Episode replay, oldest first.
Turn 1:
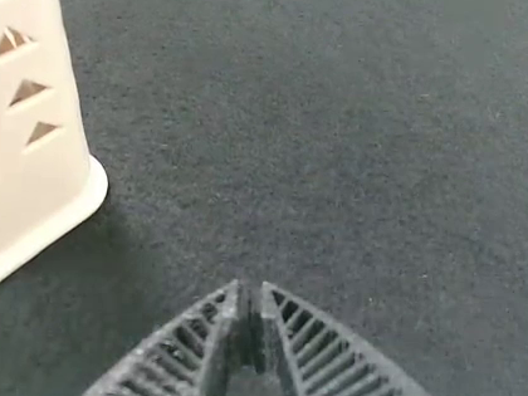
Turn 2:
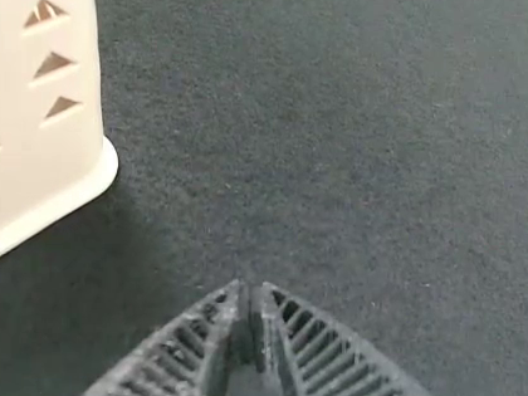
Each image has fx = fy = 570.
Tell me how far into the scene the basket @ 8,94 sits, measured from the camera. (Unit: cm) Roughly 16 centimeters.
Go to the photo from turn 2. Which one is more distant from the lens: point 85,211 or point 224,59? That would be point 224,59.
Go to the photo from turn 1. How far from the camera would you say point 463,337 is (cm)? I'd estimate 19 centimeters.
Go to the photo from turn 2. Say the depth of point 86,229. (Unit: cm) About 20 centimeters.
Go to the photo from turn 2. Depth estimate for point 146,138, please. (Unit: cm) The depth is 23 centimeters.
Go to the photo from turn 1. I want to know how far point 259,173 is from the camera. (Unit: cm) Looks like 23 centimeters.
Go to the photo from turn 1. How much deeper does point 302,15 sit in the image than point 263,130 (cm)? 5 centimeters farther.
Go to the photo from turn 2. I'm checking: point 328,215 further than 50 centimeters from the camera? No
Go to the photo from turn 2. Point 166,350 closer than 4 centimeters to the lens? No
